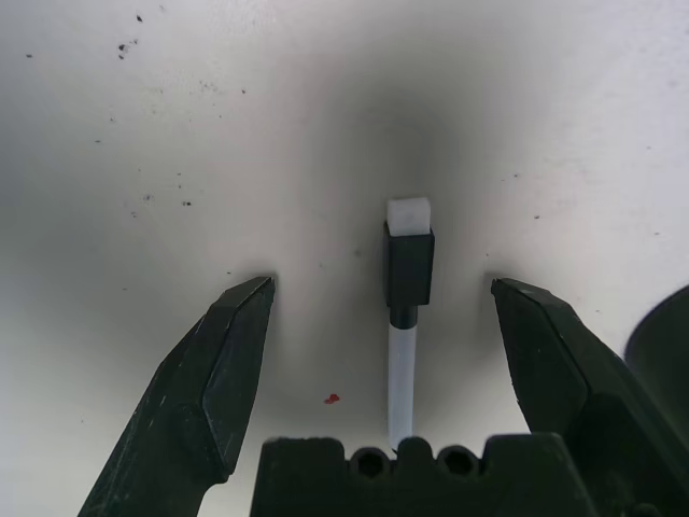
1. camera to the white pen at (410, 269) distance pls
116 millimetres
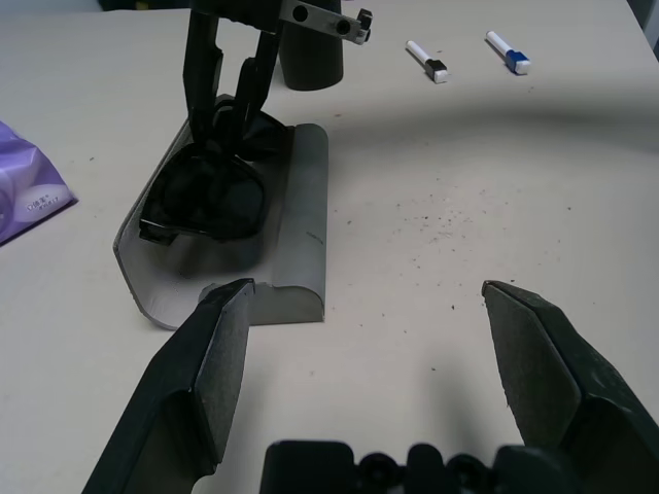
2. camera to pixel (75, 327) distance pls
199 millimetres
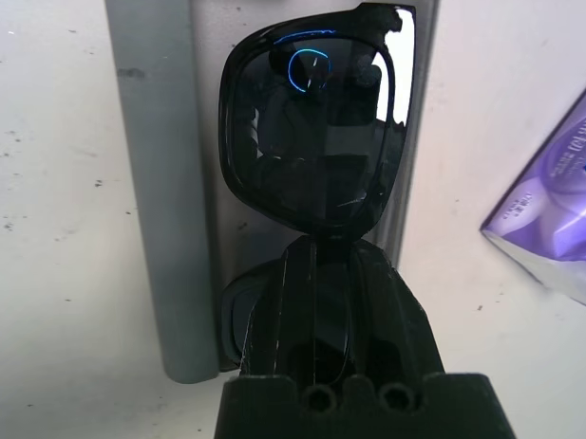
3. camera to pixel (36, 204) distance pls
123 millimetres
